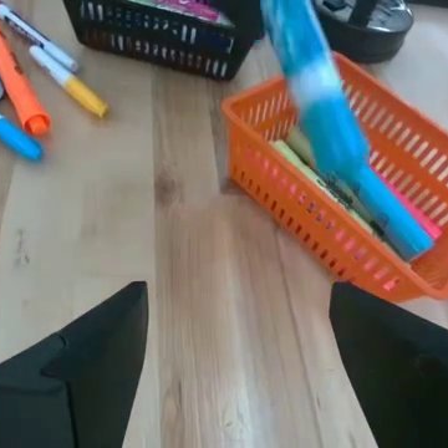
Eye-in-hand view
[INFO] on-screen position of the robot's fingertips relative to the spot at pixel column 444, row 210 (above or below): Below.
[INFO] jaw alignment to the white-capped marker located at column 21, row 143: Left by 12.2 centimetres; up by 1.6 centimetres.
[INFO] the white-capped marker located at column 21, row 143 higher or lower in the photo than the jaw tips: Higher.
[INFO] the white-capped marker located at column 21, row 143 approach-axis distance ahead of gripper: 15.4 centimetres.
